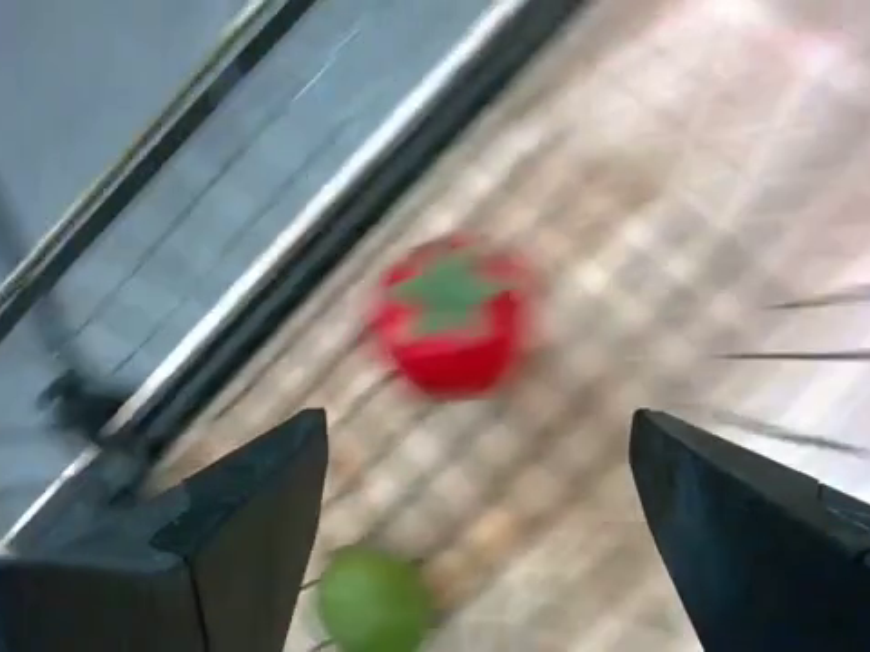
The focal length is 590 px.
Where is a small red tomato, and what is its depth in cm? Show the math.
Pixel: (448, 326)
Edge pixels: (450, 236), (450, 397)
Span in the image = 397 - 236 = 161 px
Real span ≈ 6.5 cm
Depth = focal length · real span / span in the image = 590 · 6.5 / 161 = 23.8 cm
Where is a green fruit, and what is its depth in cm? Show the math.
Pixel: (376, 605)
Edge pixels: (319, 599), (430, 599)
Span in the image = 430 - 319 = 111 px
Real span ≈ 4.5 cm
Depth = focal length · real span / span in the image = 590 · 4.5 / 111 = 23.9 cm
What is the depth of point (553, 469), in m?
0.257
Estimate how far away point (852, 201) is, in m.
0.239
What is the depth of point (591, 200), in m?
0.274
